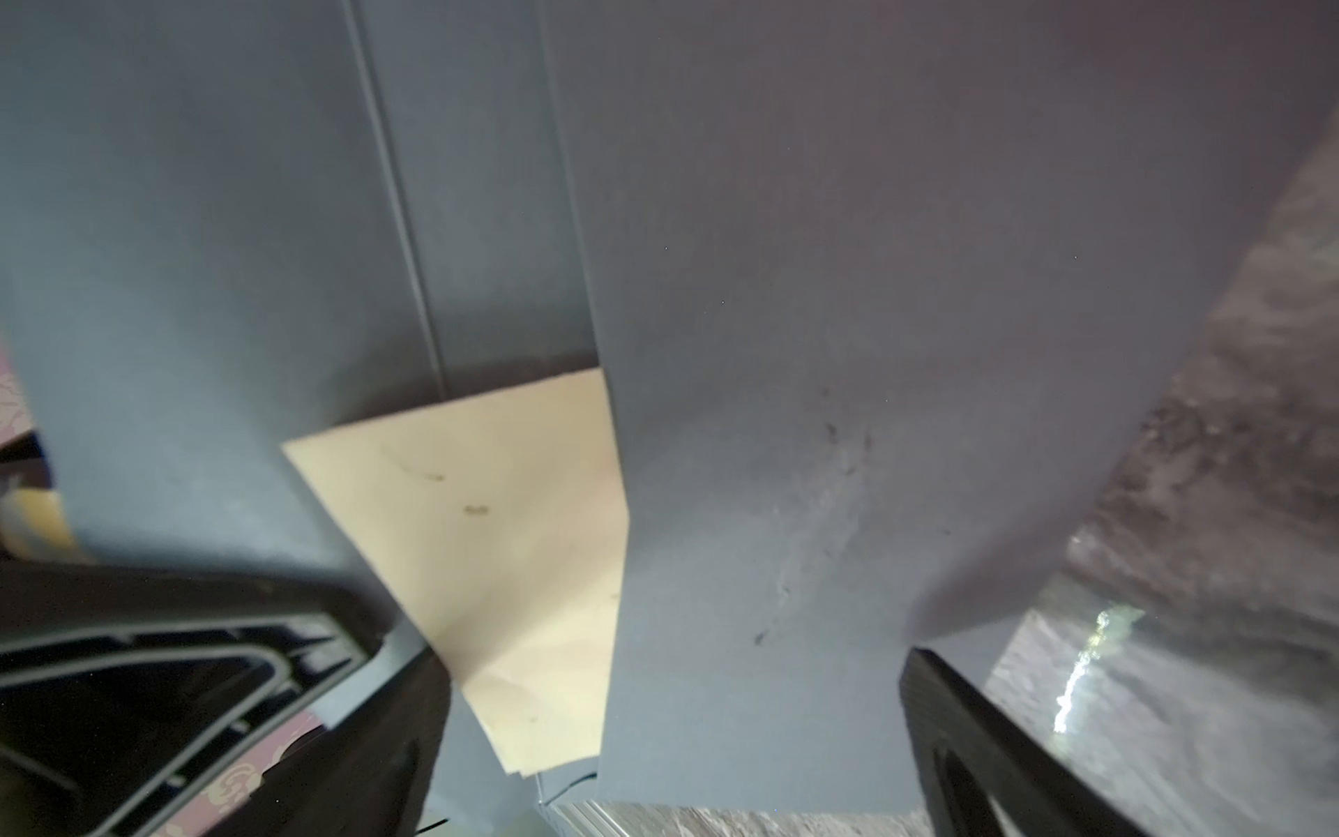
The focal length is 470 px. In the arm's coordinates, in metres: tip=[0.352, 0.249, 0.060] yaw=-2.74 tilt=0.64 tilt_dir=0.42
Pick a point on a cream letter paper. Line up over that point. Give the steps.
Cream letter paper: pixel (501, 551)
Where the gripper would land: (706, 634)
Error right in the picture ≈ -0.026 m
Error up in the picture ≈ 0.028 m
Picture right, in the arm's axes = (cos(yaw), sin(yaw)) = (cos(-2.74), sin(-2.74)) = (-0.920, -0.391)
Picture up, in the arm's axes = (-sin(yaw), cos(yaw)) = (0.391, -0.920)
Move = error right × picture right + error up × picture up = -0.026 × (-0.920, -0.391) + 0.028 × (0.391, -0.920) = (0.035, -0.016) m
Target = tip + move = (0.352, 0.249) + (0.035, -0.016) = (0.387, 0.233) m
Length of the move = √(0.035² + (-0.016)²) = 0.038 m
Lined up to begin with (within 0.02 m)? 0.038 ≥ 0.02, so no
